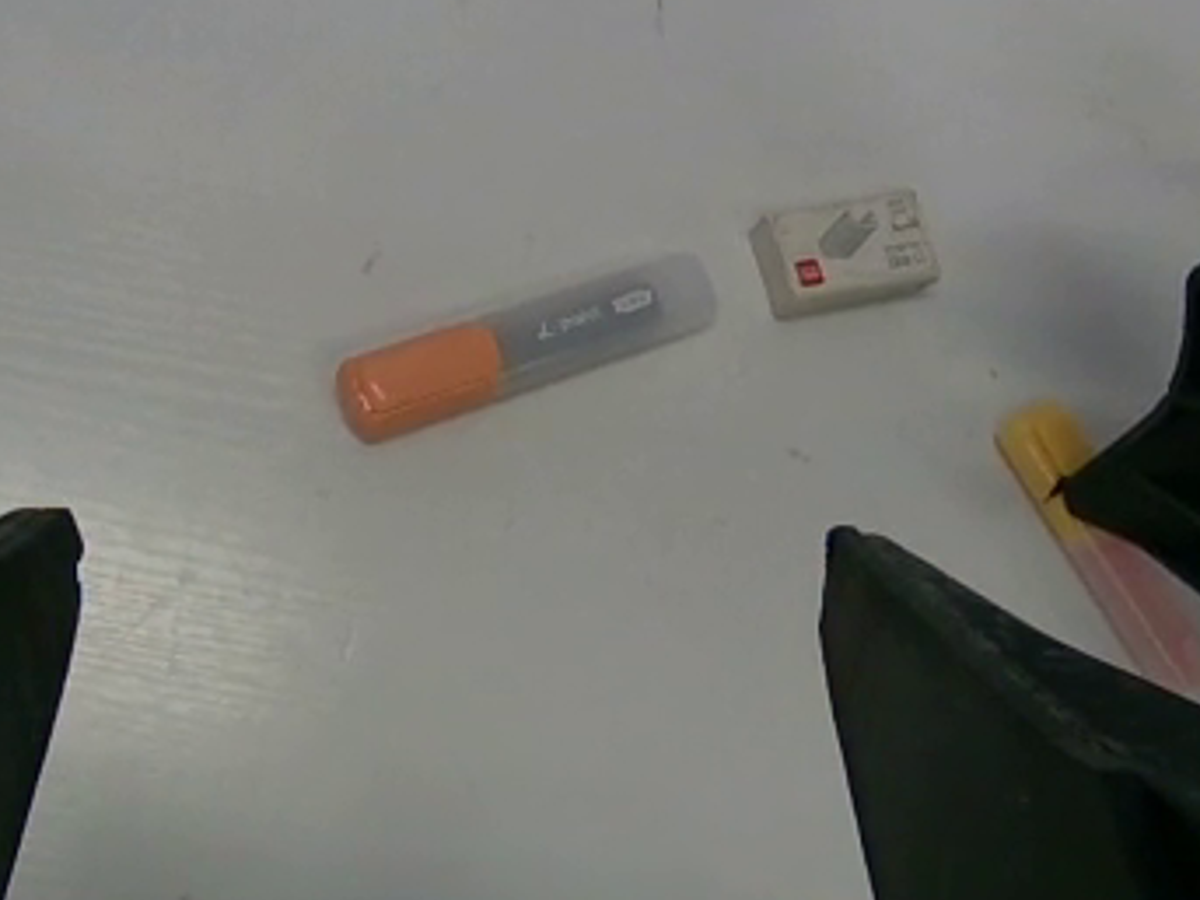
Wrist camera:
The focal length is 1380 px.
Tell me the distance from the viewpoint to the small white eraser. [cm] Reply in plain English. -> Close to 42.8 centimeters.
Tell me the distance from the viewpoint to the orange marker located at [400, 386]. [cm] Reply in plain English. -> Close to 38.1 centimeters.
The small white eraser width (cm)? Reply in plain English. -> Maybe 3.2 centimeters.
